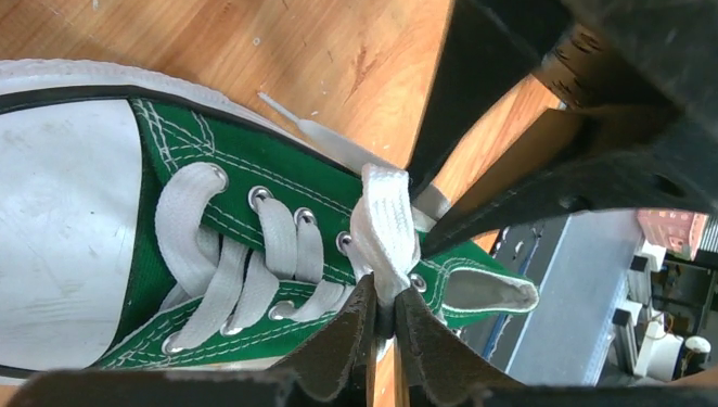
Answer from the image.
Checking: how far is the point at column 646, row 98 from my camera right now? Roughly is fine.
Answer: 4 in
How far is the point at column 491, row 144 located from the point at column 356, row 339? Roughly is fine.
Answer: 11 in
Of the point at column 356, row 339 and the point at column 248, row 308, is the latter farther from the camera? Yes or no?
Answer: yes
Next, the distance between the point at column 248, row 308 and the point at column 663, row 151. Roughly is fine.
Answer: 5 in
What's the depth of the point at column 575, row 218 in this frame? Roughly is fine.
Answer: 20 in
